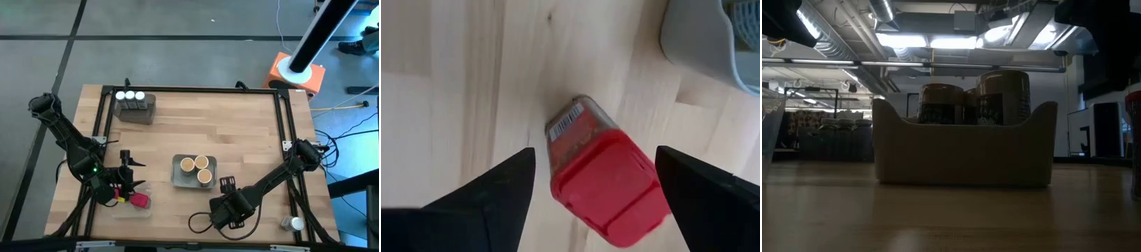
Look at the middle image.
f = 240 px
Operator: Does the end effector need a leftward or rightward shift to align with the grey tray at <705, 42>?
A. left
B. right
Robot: B. right
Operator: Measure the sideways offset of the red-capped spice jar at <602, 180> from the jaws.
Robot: right 5 mm
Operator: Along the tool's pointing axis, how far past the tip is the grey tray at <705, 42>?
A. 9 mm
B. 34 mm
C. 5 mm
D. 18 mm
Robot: B. 34 mm
